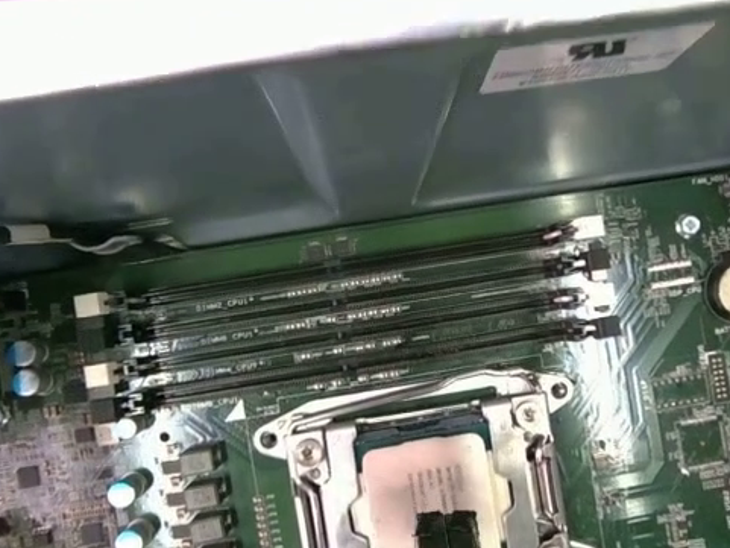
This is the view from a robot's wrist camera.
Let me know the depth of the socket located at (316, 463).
about 18.7 cm

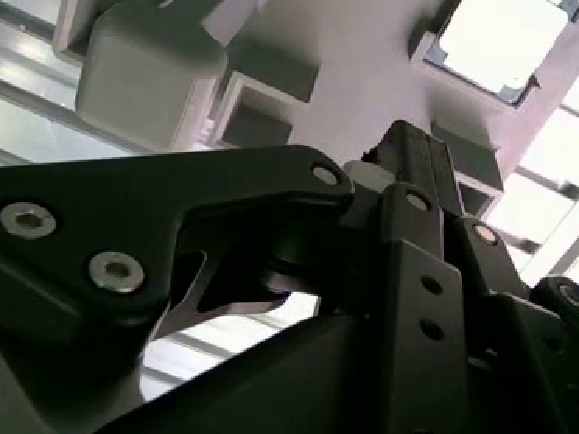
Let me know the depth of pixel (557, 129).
about 28.7 cm

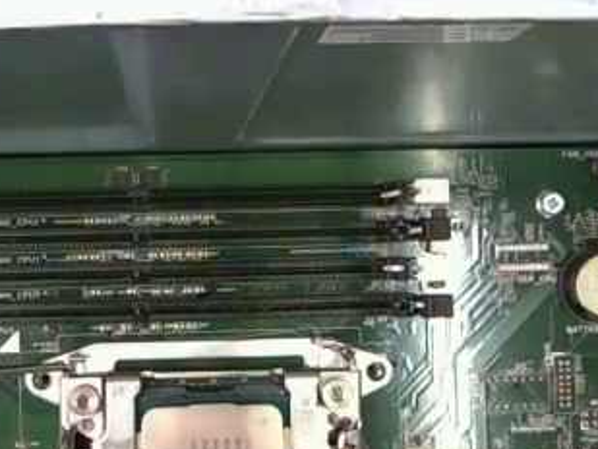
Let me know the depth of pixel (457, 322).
about 23.0 cm

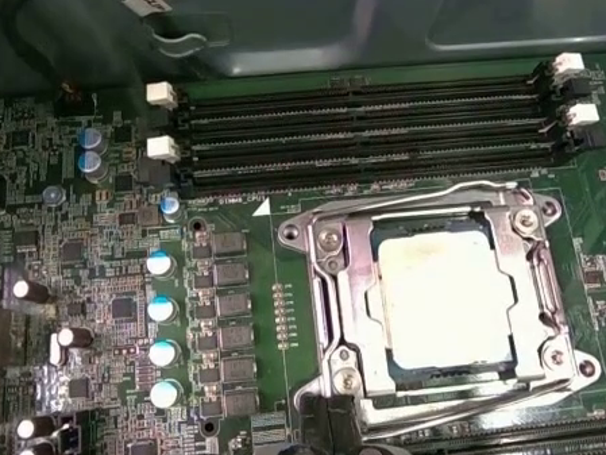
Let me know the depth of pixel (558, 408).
about 17.9 cm

